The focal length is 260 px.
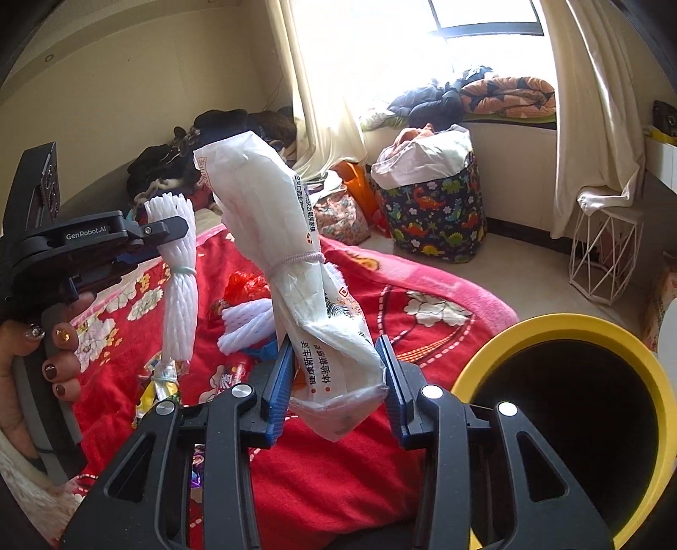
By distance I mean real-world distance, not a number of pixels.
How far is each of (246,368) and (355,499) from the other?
16.4 cm

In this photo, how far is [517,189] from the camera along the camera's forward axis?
1051mm

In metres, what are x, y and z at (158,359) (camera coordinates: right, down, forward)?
(-0.211, 0.097, 0.244)

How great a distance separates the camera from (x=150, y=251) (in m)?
0.162

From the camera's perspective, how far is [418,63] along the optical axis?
1.306 metres

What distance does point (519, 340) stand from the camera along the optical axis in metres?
0.198

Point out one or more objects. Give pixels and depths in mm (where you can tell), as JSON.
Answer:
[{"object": "white wire stand", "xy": [601, 258]}, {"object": "rolled white plastic bag", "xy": [288, 237], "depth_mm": 125}, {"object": "yellow-rimmed bin", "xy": [571, 330]}]

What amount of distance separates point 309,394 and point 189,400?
219 mm

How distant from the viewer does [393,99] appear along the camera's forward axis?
145.5cm

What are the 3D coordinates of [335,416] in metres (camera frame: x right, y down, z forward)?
(0.000, 0.056, 0.095)

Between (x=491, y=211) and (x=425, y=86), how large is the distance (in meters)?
0.851

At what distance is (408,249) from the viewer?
1.322 metres

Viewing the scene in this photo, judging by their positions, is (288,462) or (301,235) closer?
(301,235)

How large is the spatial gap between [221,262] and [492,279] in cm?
108.2

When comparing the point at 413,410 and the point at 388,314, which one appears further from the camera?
the point at 388,314

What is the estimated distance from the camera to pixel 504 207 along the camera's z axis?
116.6 cm

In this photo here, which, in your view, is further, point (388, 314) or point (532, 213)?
point (532, 213)

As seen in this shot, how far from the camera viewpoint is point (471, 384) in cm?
17.8
